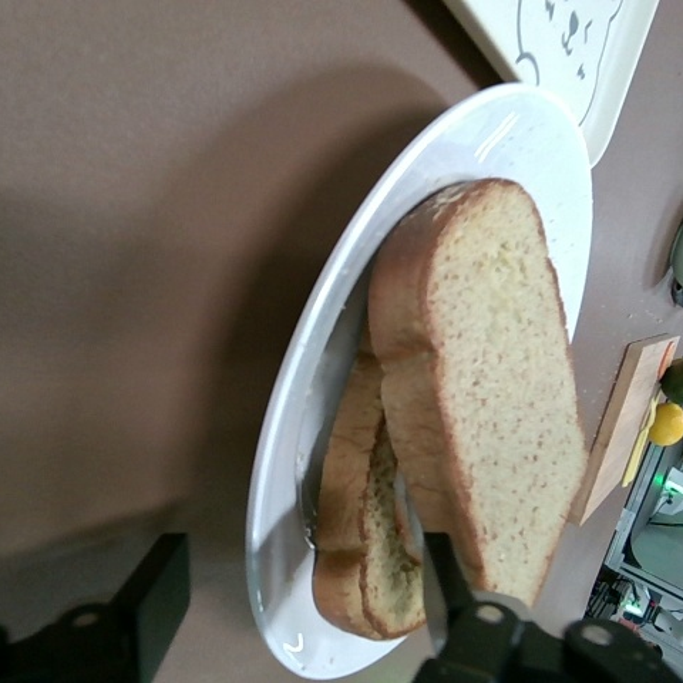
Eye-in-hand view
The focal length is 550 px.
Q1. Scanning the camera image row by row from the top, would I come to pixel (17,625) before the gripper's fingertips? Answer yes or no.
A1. no

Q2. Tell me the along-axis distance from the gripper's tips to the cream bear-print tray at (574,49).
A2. 10.8 cm

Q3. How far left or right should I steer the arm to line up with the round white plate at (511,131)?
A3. 6.6 cm to the right

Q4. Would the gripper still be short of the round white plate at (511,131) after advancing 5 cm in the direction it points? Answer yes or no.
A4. no

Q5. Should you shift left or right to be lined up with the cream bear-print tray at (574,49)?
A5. right

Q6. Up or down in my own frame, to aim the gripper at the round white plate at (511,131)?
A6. up

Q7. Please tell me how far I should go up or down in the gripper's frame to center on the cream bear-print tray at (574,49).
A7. 19.3 cm up

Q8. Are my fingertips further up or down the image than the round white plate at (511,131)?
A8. down

